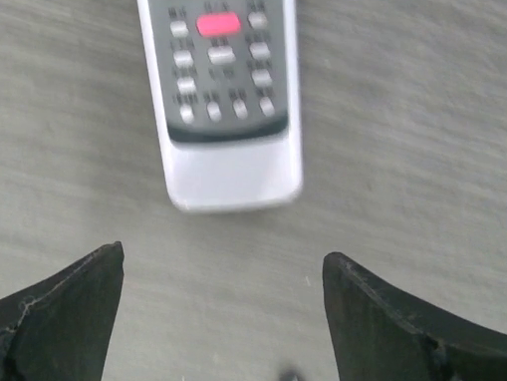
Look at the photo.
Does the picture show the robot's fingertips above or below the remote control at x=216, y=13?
below
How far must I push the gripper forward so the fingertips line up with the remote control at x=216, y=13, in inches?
2.5
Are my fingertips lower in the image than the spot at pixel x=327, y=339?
no
